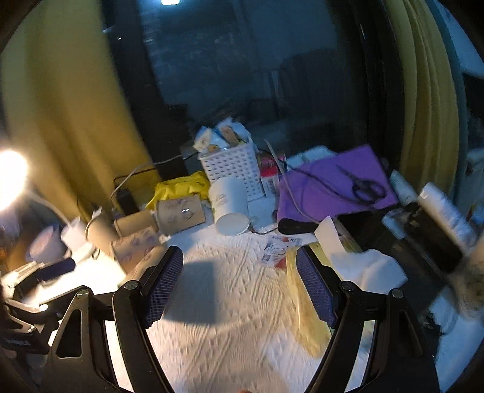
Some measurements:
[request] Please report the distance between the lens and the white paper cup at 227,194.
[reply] Approx. 31 centimeters.
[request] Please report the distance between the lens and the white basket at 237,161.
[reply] Approx. 33 centimeters.
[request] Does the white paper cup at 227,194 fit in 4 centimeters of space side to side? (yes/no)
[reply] No.
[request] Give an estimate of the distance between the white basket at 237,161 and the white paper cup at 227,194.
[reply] Approx. 7 centimeters.
